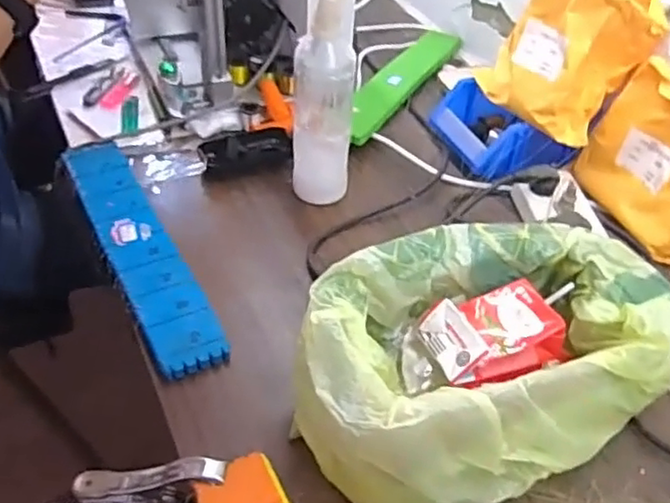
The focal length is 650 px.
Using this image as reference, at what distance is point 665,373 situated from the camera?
492mm

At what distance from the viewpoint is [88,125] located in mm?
839

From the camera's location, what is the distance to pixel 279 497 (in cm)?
47.4

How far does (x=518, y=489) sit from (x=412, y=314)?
162mm

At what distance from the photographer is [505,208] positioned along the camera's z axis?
2.490ft

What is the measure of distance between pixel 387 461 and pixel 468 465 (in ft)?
0.212

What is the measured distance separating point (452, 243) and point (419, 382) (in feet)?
0.391

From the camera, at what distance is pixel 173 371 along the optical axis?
0.570 meters

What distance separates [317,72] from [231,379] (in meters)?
0.310

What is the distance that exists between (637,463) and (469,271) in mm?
213

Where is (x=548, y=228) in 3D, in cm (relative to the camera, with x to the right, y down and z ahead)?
(18.8, -2.0, 56.2)

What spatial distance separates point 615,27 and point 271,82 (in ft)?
1.381

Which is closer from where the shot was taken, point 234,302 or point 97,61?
point 234,302

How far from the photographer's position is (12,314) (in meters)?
0.887

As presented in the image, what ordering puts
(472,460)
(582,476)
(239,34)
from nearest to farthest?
(472,460) < (582,476) < (239,34)

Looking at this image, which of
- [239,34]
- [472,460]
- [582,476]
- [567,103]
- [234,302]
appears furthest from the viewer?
[239,34]

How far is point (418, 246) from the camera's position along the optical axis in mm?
532

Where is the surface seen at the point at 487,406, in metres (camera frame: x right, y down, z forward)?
(0.106, 0.107, 0.442)

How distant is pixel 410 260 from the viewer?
522mm

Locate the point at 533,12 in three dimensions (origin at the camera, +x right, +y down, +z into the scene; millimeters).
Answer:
(228, -273, 742)

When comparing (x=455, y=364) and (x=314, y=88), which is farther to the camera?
(x=314, y=88)

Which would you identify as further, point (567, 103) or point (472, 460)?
point (567, 103)

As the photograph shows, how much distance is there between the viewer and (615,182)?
2.431 feet
